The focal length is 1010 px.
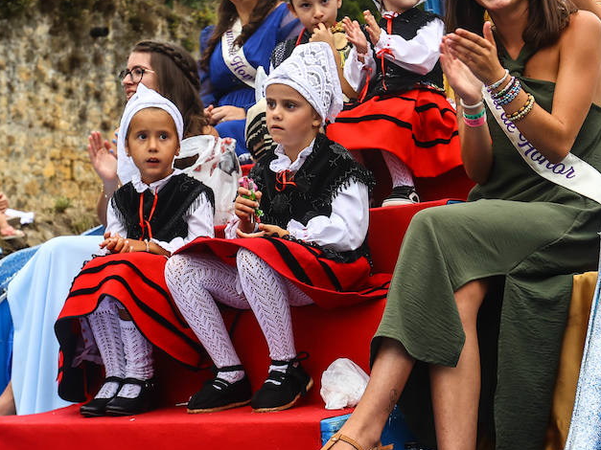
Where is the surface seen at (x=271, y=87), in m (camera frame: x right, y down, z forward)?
(-0.09, -0.44, 3.26)

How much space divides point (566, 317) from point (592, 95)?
0.64m

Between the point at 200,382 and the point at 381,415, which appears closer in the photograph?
the point at 381,415

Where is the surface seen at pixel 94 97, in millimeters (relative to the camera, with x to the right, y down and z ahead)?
(-3670, -2280, 17962)

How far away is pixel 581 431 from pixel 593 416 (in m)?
0.04

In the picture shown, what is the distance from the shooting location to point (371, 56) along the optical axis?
4002 mm

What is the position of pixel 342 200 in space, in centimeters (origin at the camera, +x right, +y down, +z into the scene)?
(13, -8, 312)

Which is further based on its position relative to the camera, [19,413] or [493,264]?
[19,413]

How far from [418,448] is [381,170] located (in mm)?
1591

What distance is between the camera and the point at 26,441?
10.1ft

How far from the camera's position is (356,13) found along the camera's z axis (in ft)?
69.3

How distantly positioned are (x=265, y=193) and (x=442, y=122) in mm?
822

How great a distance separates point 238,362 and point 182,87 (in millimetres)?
1267

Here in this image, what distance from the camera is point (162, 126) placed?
353 cm

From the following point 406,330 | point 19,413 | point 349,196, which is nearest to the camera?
point 406,330

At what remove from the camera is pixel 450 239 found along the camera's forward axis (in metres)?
2.34

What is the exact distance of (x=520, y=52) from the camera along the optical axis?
2851mm

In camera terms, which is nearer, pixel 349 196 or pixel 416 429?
pixel 416 429

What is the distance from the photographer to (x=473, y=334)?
91.8 inches

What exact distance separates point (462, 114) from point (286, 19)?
2077 millimetres

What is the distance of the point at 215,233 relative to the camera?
354 centimetres

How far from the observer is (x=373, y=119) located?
12.4 feet

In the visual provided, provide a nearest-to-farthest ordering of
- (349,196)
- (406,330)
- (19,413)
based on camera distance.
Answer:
(406,330) < (349,196) < (19,413)
